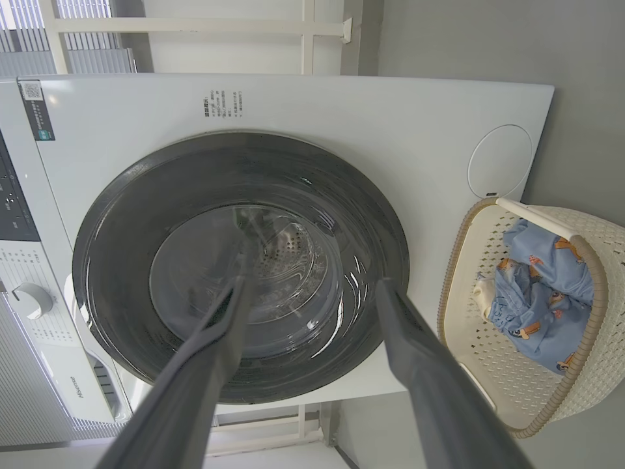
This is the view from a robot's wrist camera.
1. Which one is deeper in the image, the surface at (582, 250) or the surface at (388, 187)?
The surface at (388, 187).
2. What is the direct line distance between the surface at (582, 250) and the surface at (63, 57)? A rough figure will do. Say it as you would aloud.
Fifty-two inches.
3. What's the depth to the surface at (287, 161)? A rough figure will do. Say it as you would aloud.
Fourteen inches.
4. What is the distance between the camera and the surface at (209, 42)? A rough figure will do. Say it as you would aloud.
Forty-one inches.
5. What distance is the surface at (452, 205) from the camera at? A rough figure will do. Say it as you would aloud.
Nineteen inches.
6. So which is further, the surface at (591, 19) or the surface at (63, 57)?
The surface at (63, 57).
